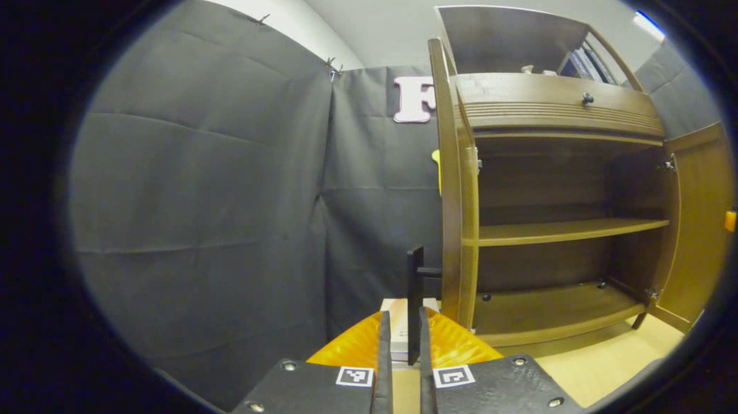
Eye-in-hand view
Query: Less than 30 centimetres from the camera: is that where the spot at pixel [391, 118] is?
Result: no
